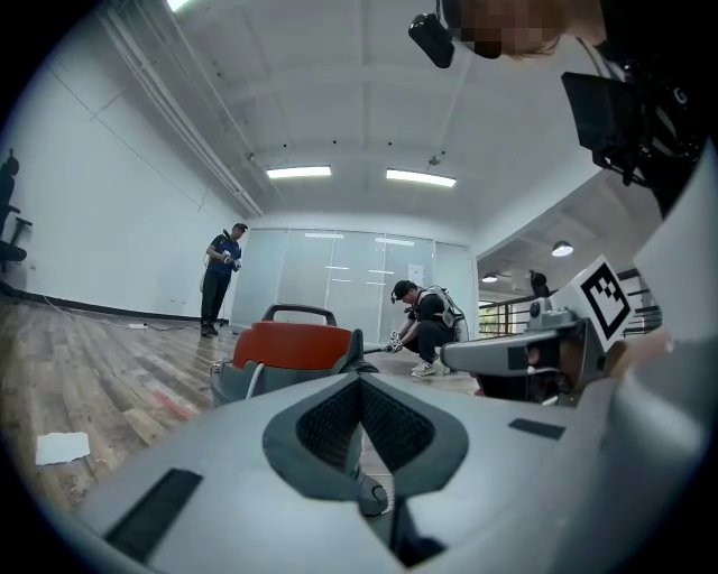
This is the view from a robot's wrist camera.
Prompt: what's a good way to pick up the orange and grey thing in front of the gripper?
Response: lift it by the handle on top

Prompt: The surface at (355,222) farther than the surface at (380,153) by? Tell me briefly.
Response: 0.89 metres behind.

Prompt: Would you say the standing person seen at (223,280) or the surface at (416,238) is farther from the camera? Tell me briefly.
Response: It would be the surface at (416,238).

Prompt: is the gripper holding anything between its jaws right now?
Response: no, it looks empty

Prompt: Camera distance of the surface at (343,159)? Tell me briefly.
Response: Depth: 2.80 metres.

Prompt: does the surface at (332,232) exceed 8 metres in distance from the camera
Response: no

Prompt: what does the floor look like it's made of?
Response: it looks like wood or wood-look planks.

